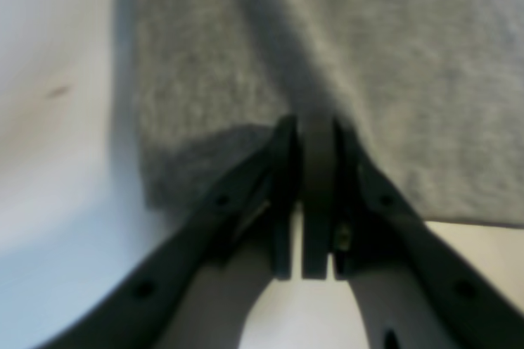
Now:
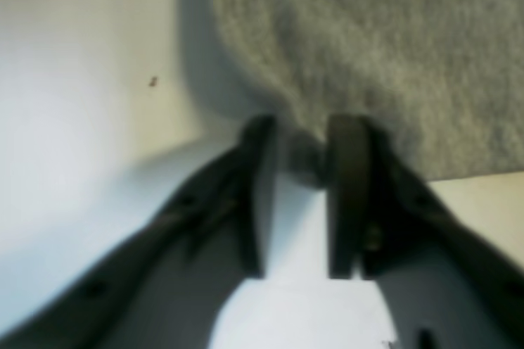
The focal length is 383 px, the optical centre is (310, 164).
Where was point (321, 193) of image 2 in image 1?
hidden
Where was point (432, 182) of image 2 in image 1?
hidden
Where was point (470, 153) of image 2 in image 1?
hidden
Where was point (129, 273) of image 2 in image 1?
on the gripper
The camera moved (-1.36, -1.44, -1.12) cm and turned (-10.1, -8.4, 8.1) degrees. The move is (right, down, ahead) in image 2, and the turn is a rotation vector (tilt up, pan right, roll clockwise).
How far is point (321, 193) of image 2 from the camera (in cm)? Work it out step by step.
Same point in image 1: hidden, so can't triangulate
Estimated depth ≈ 12.9 cm
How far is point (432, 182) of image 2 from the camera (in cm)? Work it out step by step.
Same point in image 1: hidden, so can't triangulate
Estimated depth ≈ 13.7 cm
